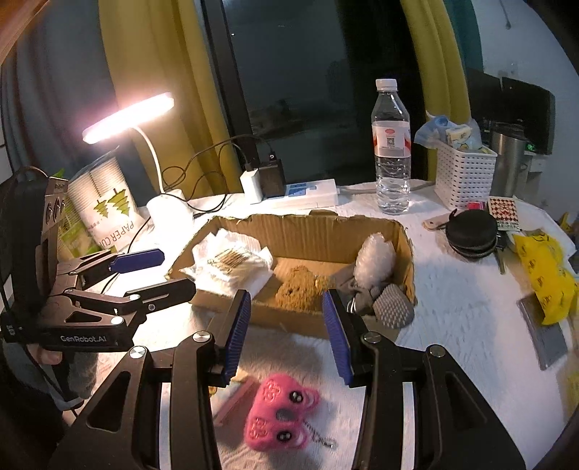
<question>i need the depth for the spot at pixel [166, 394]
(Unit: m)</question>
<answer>About 0.171 m.</answer>
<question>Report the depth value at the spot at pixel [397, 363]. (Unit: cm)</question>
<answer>Around 5.9 cm.</answer>
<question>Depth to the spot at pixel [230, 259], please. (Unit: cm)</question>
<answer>26.3 cm or so.</answer>
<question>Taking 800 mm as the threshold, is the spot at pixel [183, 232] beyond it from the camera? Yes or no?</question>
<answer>No</answer>
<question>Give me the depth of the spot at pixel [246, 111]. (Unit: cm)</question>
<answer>I'd estimate 69.7 cm.</answer>
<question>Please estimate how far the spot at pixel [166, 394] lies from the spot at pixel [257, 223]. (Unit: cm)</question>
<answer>24.8 cm or so.</answer>
